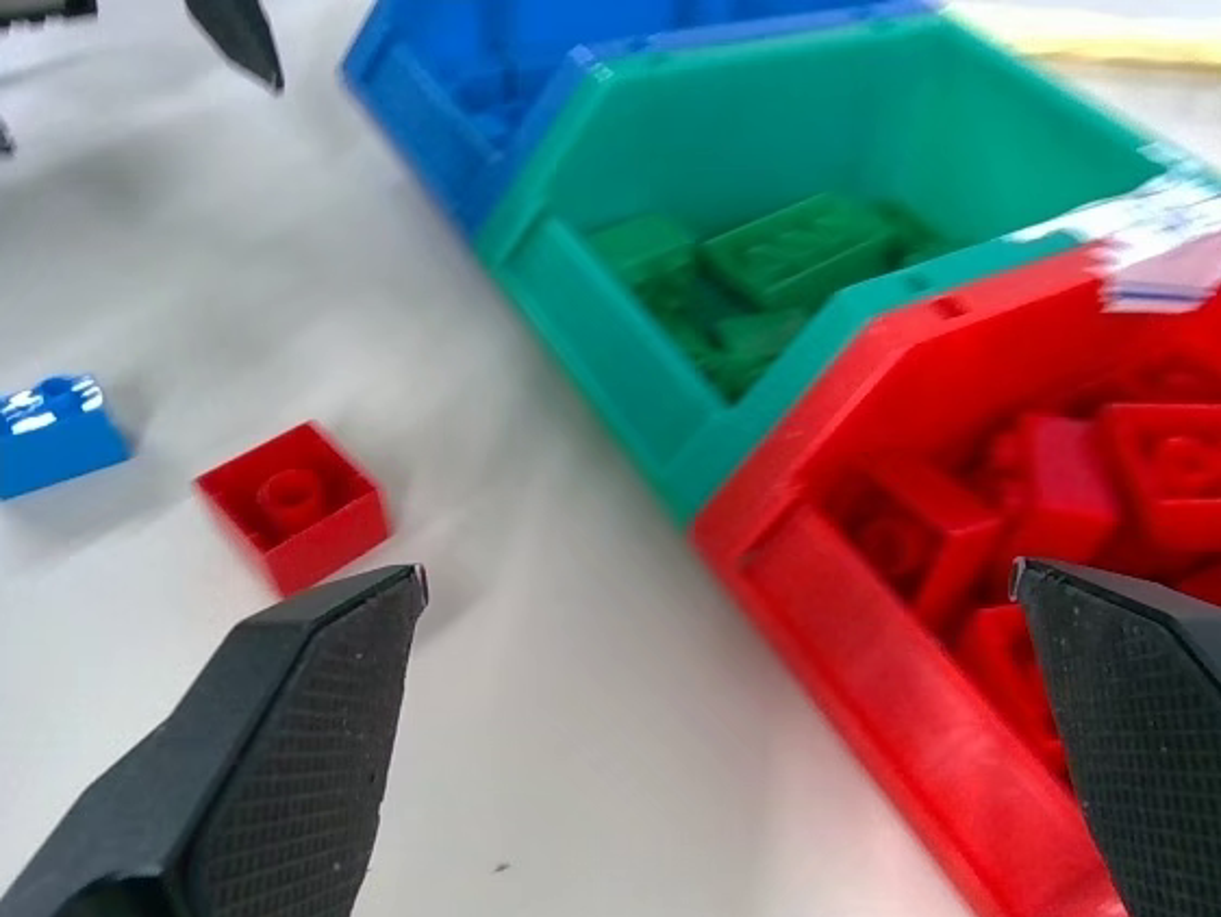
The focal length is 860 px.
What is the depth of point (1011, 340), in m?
0.198
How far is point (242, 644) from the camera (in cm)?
7.3
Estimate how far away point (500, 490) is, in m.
0.243
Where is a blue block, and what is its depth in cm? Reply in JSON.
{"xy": [59, 435], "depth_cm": 21.4}
